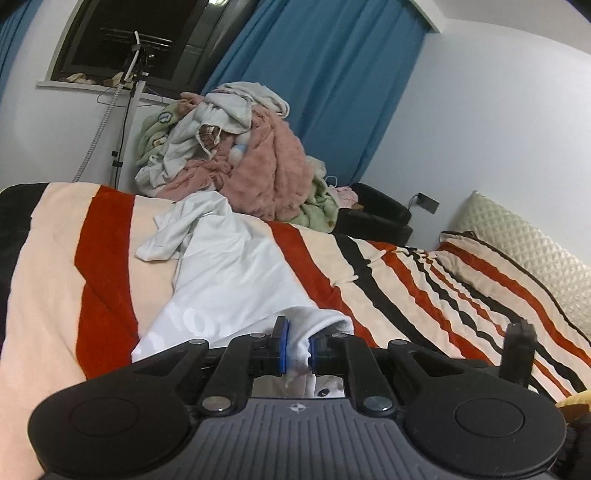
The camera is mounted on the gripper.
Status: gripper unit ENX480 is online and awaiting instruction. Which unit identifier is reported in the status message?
The reported unit identifier is ENX480.

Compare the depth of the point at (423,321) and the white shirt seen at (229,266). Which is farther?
The point at (423,321).

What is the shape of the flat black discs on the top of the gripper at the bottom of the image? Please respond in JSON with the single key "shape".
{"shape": "circular"}

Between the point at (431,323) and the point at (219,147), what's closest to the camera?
The point at (431,323).

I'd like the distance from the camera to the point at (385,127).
Around 2045 mm.

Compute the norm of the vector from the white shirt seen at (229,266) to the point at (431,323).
Around 521 mm.

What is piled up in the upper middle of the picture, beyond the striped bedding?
It is a heap of crumpled clothes or fabric.

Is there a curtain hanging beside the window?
Yes, there is.

